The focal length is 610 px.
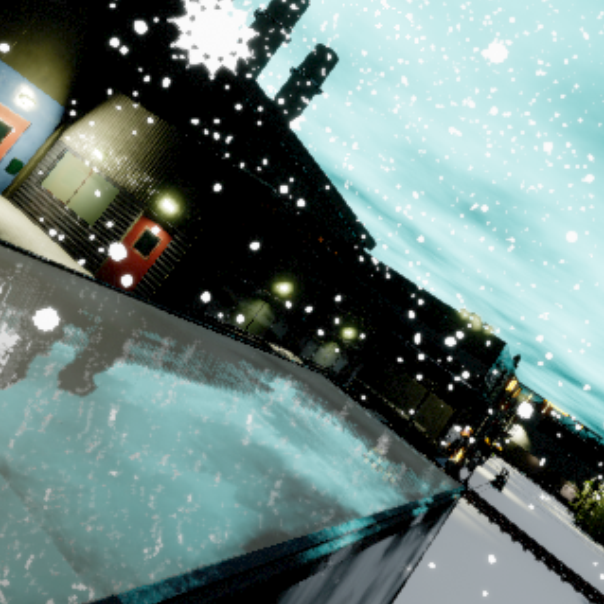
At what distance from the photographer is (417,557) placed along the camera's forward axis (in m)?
8.04

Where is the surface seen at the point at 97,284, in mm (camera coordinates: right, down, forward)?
(-1557, -157, 4765)

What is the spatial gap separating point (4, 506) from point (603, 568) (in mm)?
74449

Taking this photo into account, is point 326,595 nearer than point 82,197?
Yes

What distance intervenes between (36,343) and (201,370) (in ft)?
5.82

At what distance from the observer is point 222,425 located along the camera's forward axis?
3620 millimetres

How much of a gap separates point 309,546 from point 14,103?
1943 cm

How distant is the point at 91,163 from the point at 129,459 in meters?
18.7

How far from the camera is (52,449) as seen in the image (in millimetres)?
2088

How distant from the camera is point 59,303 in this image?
3.63 m

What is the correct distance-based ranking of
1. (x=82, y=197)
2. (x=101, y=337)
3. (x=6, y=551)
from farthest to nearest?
(x=82, y=197)
(x=101, y=337)
(x=6, y=551)

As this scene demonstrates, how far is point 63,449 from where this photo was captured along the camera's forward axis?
2.14 m

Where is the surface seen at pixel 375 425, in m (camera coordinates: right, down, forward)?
(1.02, 1.61, 8.44)

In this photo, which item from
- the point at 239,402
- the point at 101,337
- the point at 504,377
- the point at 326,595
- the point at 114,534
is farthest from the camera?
the point at 504,377

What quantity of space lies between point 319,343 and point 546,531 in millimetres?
45329

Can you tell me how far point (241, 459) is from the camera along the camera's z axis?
3295mm

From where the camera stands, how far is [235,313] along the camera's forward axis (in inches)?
779

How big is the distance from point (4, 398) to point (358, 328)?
89.2 feet

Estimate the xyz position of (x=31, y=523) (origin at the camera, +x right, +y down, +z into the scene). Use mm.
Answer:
(-686, 551, 1686)

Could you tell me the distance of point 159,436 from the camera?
282cm

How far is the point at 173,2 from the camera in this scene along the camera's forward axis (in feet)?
64.1

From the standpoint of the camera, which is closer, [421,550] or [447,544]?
[421,550]

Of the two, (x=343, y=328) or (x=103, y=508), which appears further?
(x=343, y=328)
